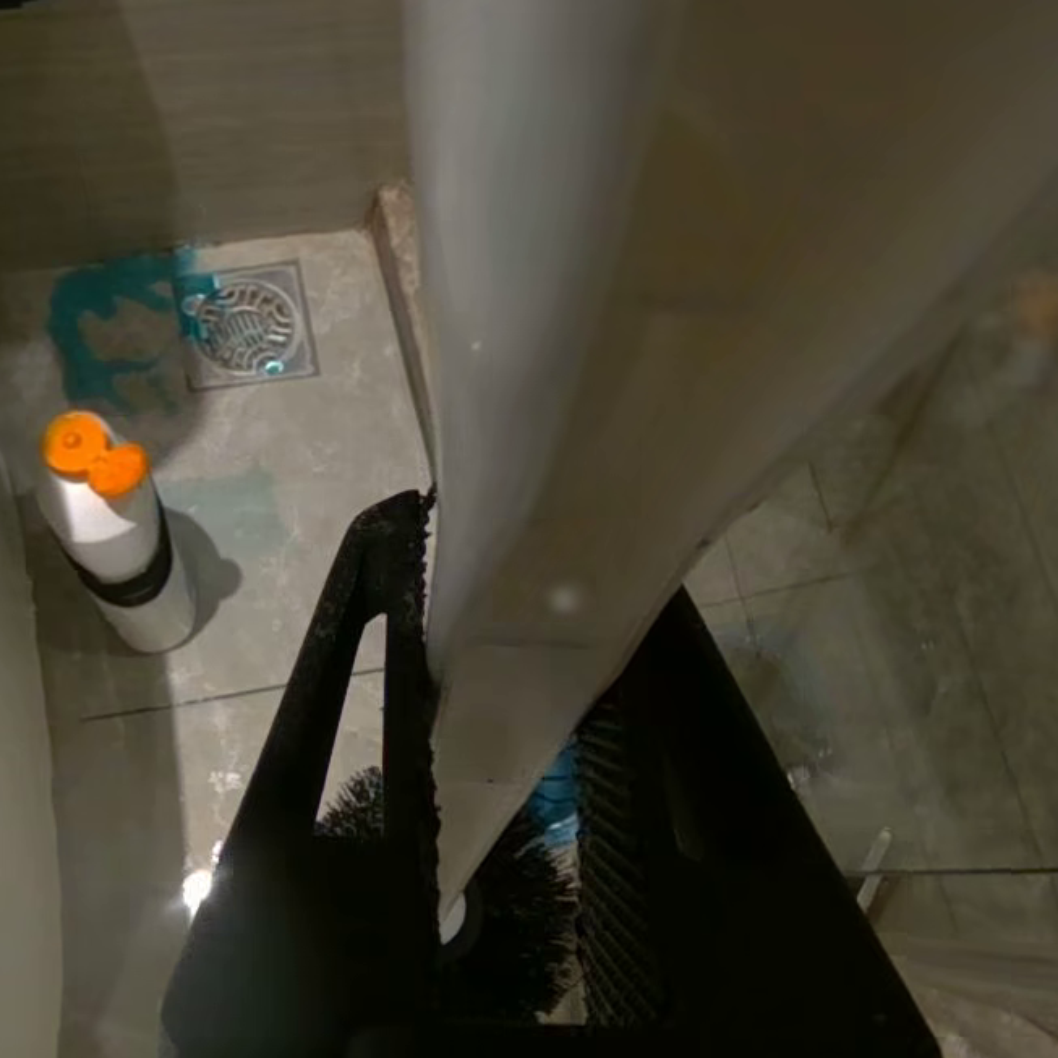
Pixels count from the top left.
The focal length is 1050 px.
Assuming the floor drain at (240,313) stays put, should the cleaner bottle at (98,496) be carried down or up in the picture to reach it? up
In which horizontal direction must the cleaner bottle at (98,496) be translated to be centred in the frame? right
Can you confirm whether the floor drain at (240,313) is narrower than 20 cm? yes
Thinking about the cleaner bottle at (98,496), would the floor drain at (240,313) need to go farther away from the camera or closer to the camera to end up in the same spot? closer
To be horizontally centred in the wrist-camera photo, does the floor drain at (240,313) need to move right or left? right
